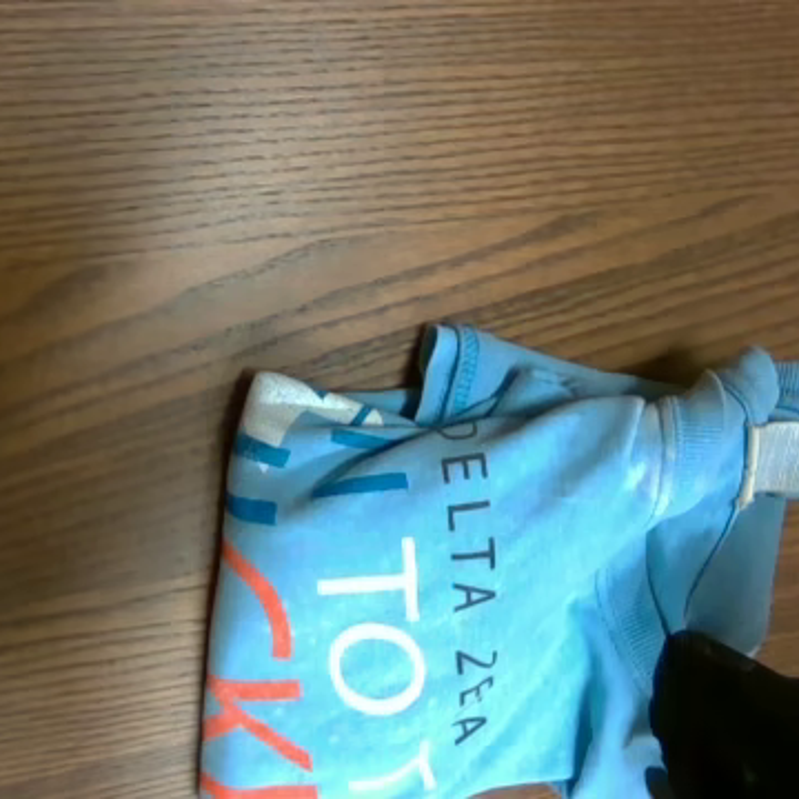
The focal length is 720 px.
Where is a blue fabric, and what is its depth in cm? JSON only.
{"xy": [487, 524], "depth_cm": 24.9}
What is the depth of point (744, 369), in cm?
26.3
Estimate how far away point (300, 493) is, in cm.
24.7
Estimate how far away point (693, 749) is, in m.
0.086
